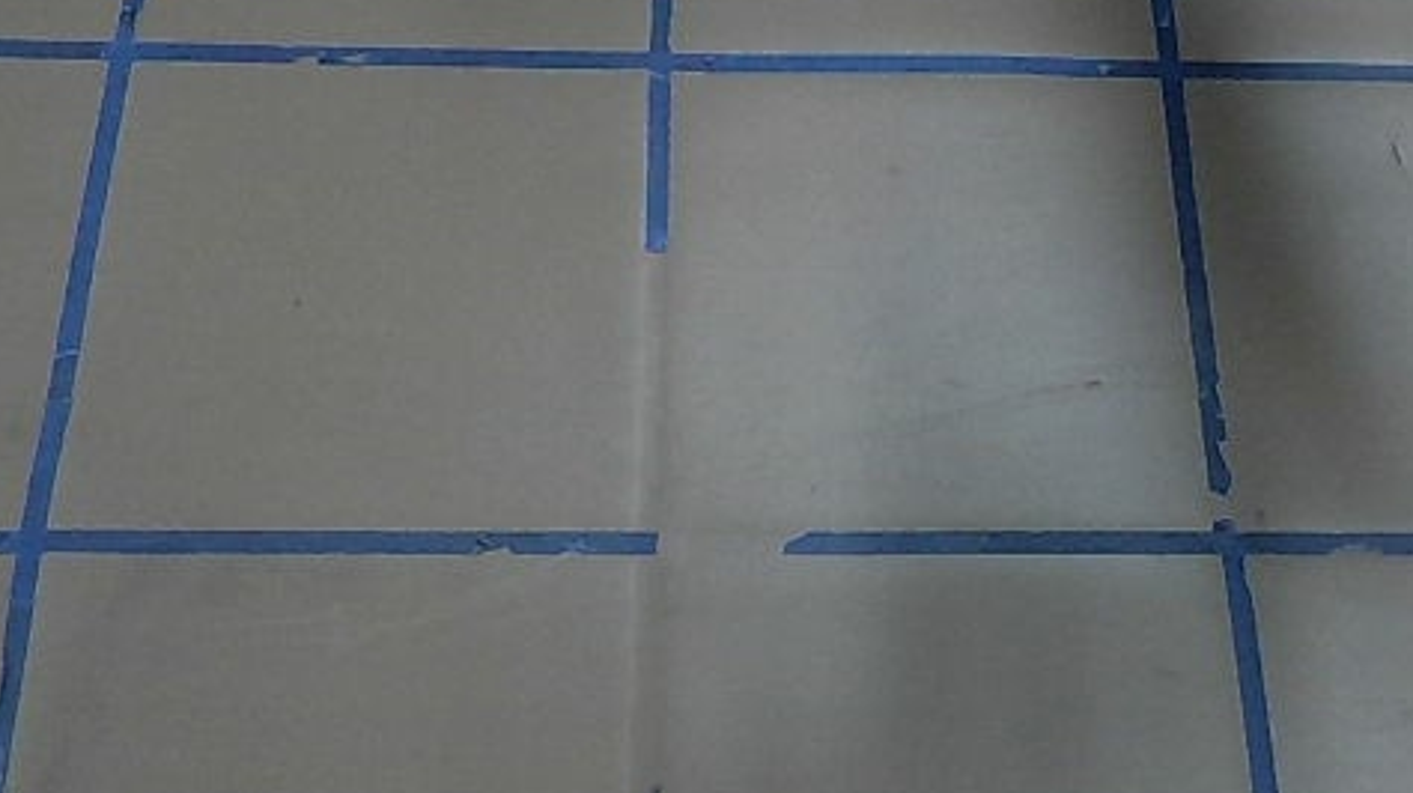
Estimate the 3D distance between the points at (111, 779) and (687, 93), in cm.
38.2
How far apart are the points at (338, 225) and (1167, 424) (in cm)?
37.3
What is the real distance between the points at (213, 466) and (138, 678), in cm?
9.1
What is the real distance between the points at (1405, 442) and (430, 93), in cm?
46.1
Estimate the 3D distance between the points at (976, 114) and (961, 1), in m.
0.065
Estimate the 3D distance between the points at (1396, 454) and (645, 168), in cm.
35.3
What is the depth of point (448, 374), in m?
0.885
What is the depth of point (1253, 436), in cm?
89.0
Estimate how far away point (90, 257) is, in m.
0.906
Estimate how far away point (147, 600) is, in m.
0.831
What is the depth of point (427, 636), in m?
0.829
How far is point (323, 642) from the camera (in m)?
0.827
